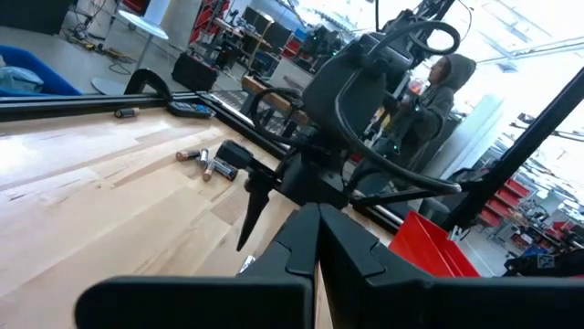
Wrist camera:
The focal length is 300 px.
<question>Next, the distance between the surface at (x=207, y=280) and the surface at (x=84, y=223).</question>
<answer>about 12.5 inches</answer>
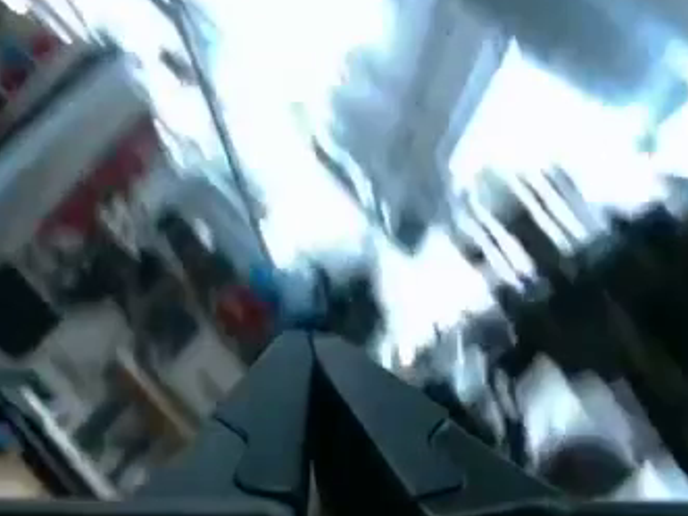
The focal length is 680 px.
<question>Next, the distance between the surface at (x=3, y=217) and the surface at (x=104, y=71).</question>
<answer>about 41.9 inches</answer>
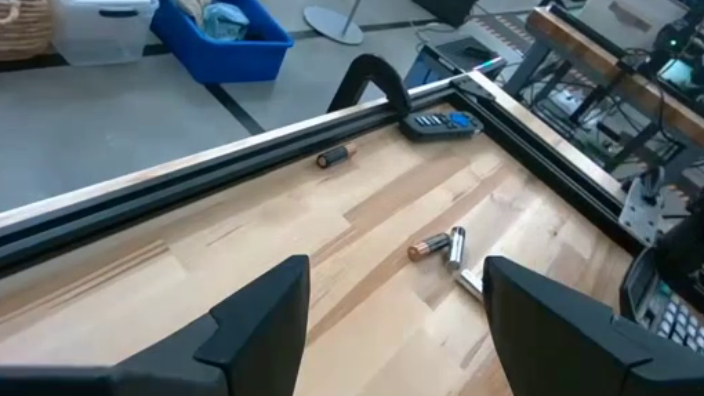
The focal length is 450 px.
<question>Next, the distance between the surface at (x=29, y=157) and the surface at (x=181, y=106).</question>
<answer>about 21.4 inches</answer>
